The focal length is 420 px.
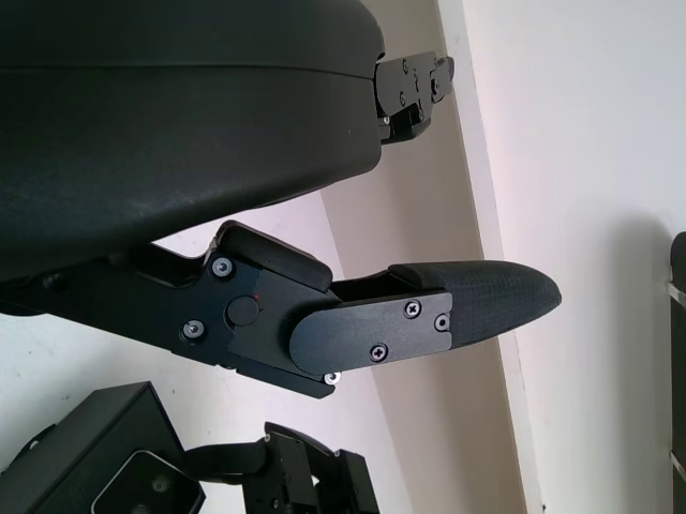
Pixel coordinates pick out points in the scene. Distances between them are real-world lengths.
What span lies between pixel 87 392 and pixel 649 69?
0.485m

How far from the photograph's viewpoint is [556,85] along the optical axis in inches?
15.35

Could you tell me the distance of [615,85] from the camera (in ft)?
1.241

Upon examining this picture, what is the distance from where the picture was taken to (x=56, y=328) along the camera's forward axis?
0.189 m

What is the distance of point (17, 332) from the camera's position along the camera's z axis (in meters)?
0.173

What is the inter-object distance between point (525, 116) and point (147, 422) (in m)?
0.401

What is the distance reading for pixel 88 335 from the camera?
204mm

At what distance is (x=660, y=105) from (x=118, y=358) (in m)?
0.473

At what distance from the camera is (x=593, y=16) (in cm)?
36.4

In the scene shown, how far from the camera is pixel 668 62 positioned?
36.3 centimetres

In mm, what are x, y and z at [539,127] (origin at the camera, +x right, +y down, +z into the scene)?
(191, -122, 405)

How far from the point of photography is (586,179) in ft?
1.351

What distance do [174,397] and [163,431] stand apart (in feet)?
0.189

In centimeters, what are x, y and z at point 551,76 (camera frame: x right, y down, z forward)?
(19.4, -16.5, 38.8)

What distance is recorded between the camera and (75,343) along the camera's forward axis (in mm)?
197

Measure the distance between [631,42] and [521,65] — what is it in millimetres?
90

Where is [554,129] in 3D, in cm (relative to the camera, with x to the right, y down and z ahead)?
(20.5, -12.1, 40.4)

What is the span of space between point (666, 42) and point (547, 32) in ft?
0.316
